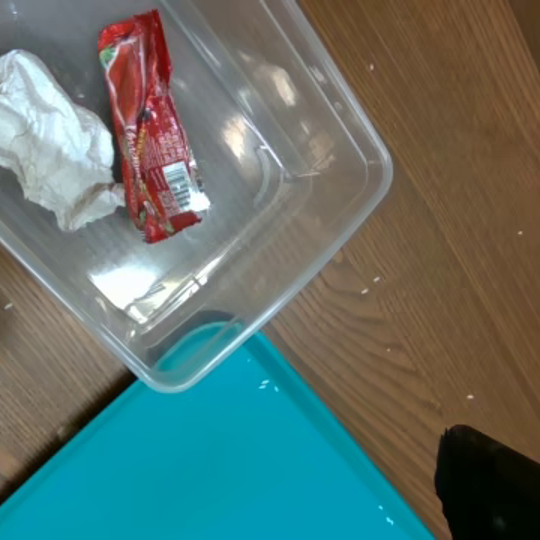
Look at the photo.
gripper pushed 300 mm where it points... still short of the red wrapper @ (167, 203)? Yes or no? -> no
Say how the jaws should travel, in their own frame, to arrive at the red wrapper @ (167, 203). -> left by 25 mm, down by 28 mm and forward by 233 mm
